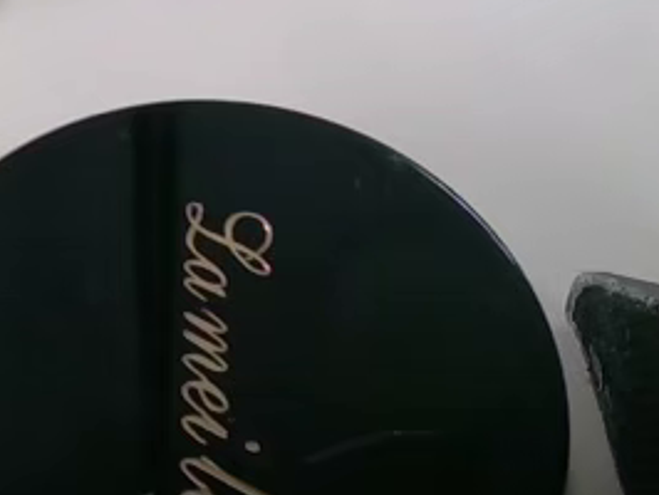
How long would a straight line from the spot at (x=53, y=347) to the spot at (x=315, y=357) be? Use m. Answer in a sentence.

A straight line from the spot at (x=53, y=347) to the spot at (x=315, y=357) would be 0.019 metres long.

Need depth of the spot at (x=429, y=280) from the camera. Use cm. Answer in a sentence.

The distance between the lens and the spot at (x=429, y=280) is 7.9 centimetres.

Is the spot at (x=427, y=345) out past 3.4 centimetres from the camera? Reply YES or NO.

YES

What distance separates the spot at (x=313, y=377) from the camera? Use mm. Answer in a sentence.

The estimated depth of the spot at (x=313, y=377) from the camera is 73 millimetres.

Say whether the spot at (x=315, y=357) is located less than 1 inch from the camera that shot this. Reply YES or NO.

NO

